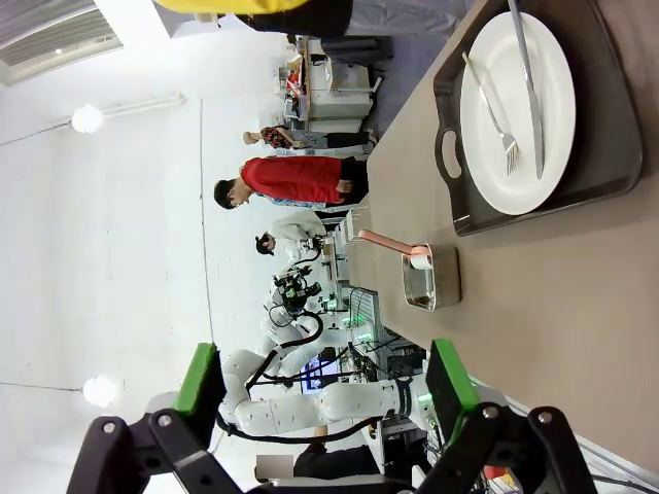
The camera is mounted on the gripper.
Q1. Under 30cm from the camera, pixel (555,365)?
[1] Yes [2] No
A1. [2]

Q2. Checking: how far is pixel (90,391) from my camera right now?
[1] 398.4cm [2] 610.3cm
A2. [1]

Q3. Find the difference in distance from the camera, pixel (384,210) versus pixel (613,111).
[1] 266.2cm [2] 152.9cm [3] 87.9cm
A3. [3]

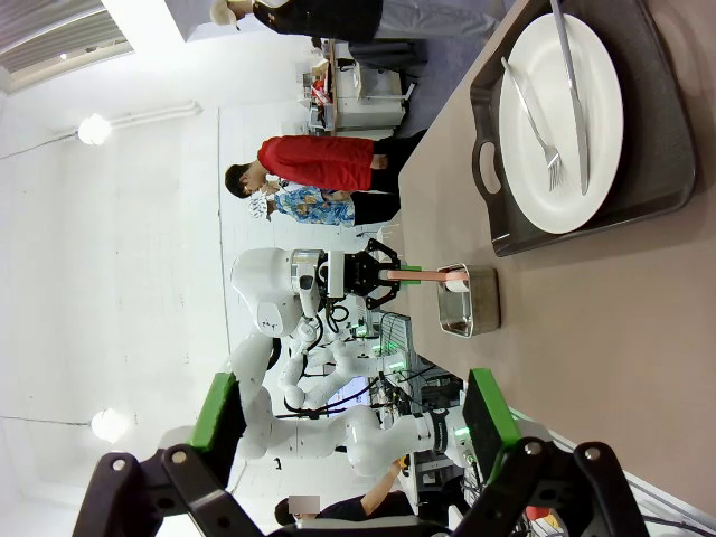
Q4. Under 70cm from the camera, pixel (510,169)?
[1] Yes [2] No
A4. [1]

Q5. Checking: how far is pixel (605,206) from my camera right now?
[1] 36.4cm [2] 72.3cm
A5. [1]

